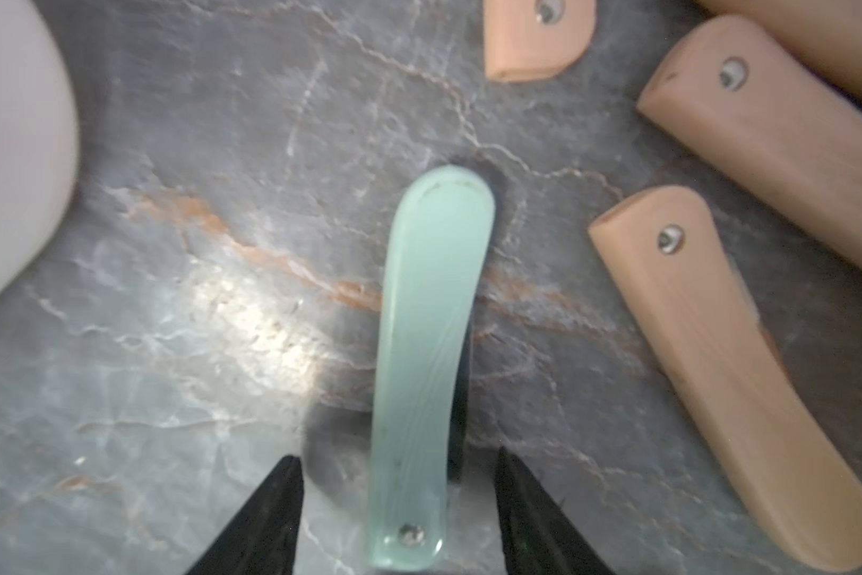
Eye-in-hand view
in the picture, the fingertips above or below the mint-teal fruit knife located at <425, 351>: below
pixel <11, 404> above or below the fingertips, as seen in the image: above
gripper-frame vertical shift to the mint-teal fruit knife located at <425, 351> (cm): up by 3.5
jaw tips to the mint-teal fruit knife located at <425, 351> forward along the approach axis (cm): 0.6
